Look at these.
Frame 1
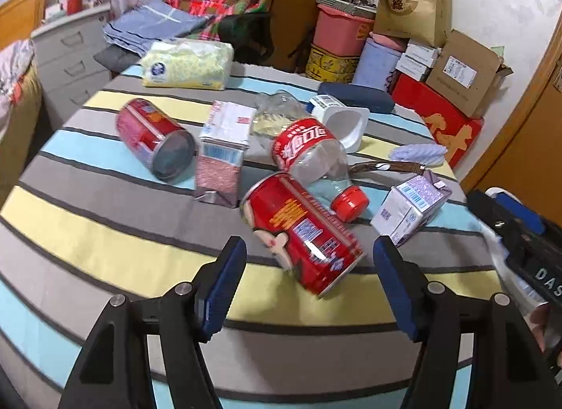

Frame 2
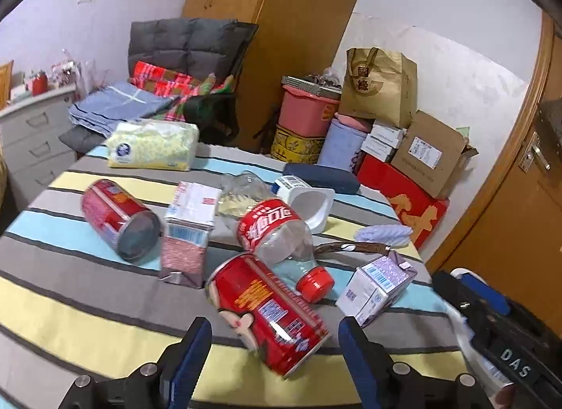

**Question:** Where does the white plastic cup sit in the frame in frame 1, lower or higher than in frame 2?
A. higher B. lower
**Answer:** A

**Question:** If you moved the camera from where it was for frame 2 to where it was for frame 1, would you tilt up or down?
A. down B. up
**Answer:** A

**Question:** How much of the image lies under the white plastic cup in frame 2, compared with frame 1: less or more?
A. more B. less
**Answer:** B

